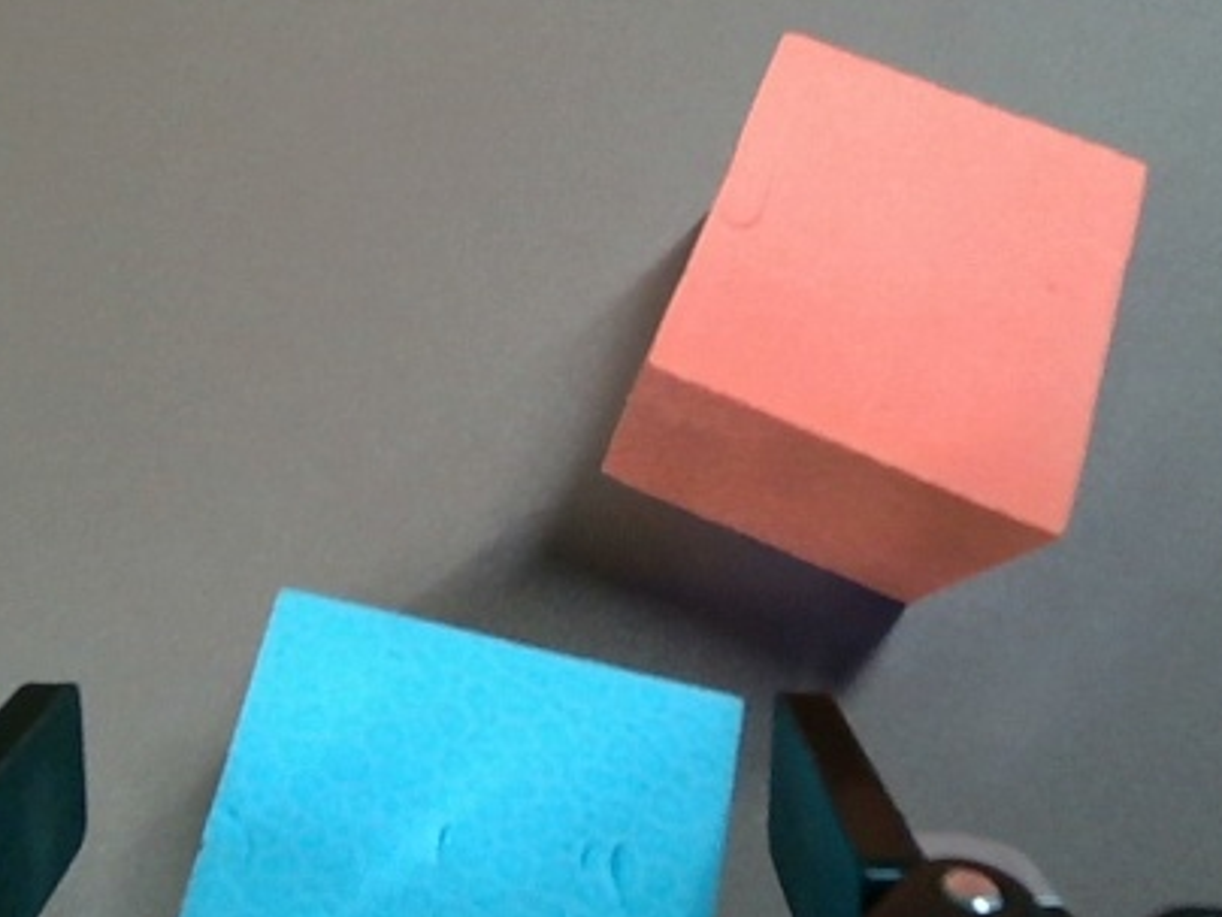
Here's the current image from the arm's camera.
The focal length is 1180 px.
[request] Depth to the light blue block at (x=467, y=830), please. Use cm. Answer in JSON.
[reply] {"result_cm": 13.6}
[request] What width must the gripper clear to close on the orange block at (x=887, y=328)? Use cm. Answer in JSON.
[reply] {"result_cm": 5.9}
